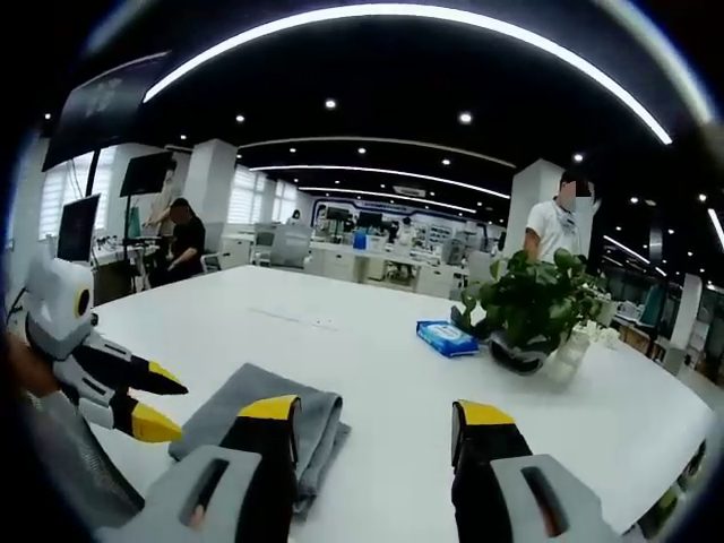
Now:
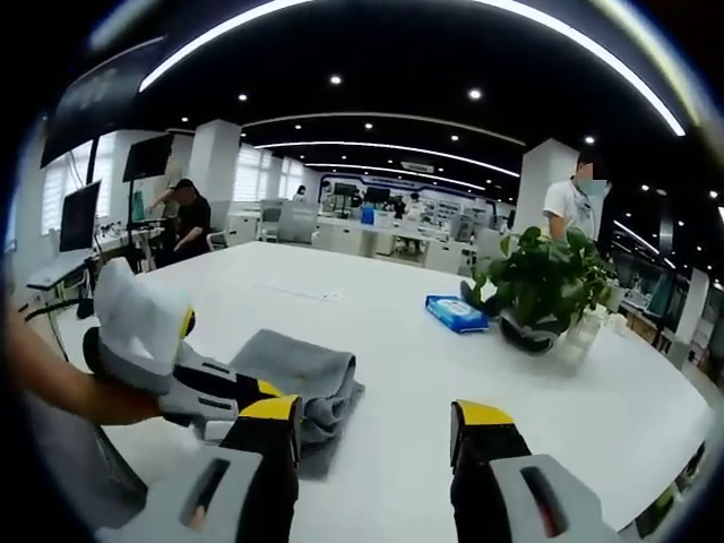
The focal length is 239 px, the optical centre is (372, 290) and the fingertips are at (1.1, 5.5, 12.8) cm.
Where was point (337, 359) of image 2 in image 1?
[323, 399]
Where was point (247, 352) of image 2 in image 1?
[229, 388]
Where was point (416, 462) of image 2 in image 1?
[407, 482]
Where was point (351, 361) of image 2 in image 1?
[336, 402]
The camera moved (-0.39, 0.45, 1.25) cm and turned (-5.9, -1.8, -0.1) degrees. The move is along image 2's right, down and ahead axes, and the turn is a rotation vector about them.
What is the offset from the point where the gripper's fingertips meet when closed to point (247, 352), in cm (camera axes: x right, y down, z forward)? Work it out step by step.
Same point in image 1: (229, 388)
Lens distortion: too large to triangulate
Depth ≈ 30.9 cm
Right of the camera ≈ -18.4 cm
Down from the camera ≈ 9.1 cm
From the fingertips = (right, down, depth) - fingertips = (-18.4, 9.1, 30.9) - (1.1, 5.5, 12.8) = (-19.5, 3.6, 18.1) cm
Would closing now pinch that exact spot? no
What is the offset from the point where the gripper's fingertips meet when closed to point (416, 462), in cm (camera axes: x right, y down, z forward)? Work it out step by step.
Same point in image 1: (407, 482)
Lens distortion: too large to triangulate
Depth ≈ 21.5 cm
Right of the camera ≈ 5.0 cm
Down from the camera ≈ 19.3 cm
From the fingertips = (right, down, depth) - fingertips = (5.0, 19.3, 21.5) - (1.1, 5.5, 12.8) = (3.9, 13.8, 8.7) cm
Would closing now pinch that exact spot? no
